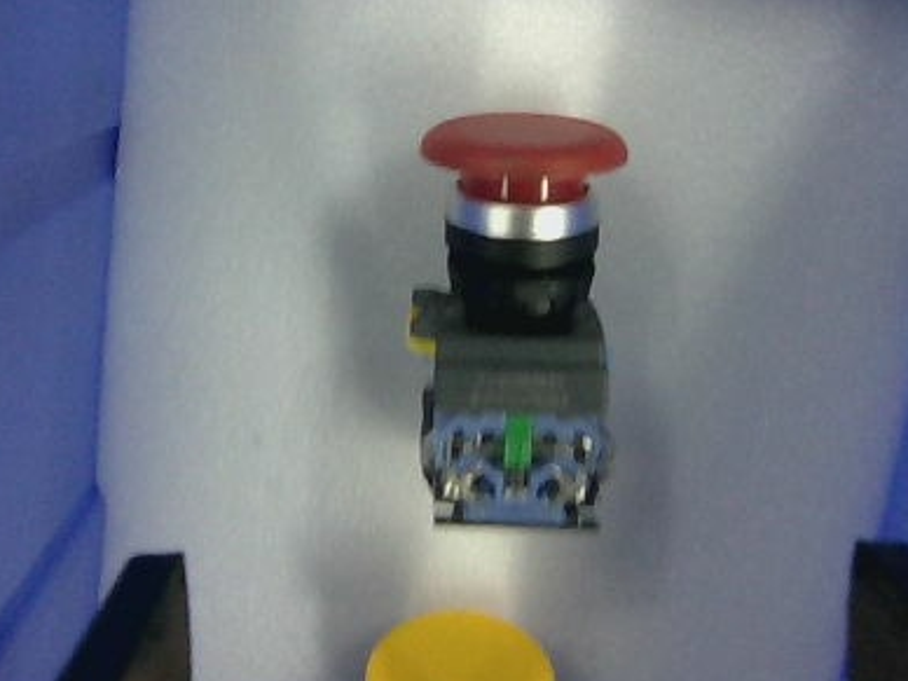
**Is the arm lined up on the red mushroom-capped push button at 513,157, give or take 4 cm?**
no

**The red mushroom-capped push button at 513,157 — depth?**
19.7 cm

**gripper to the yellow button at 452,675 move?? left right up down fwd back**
0.8 cm to the left, 5.3 cm down and 6.2 cm forward

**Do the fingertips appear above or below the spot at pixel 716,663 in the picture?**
above

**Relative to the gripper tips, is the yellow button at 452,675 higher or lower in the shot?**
lower

